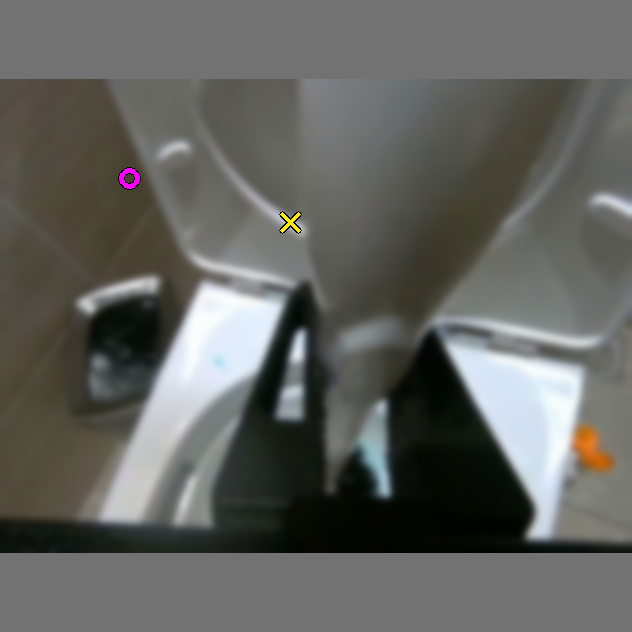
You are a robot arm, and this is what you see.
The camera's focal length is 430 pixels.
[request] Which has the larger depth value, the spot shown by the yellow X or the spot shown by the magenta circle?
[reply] The spot shown by the magenta circle
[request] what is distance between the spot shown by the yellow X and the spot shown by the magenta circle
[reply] 20.2 inches
